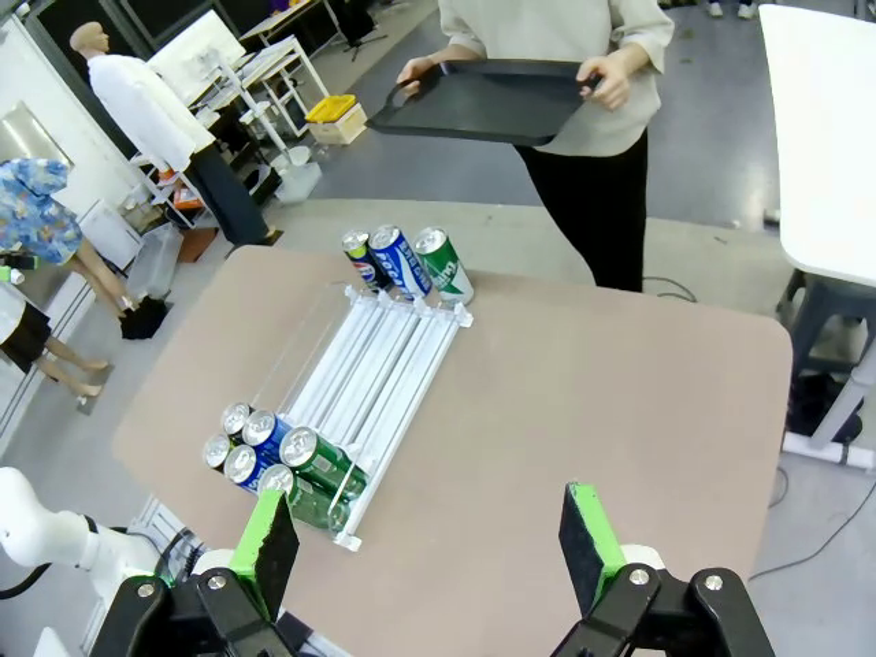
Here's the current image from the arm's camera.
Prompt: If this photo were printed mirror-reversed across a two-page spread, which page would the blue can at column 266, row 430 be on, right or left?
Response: right

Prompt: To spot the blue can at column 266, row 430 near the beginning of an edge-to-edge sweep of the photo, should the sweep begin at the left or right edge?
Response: left

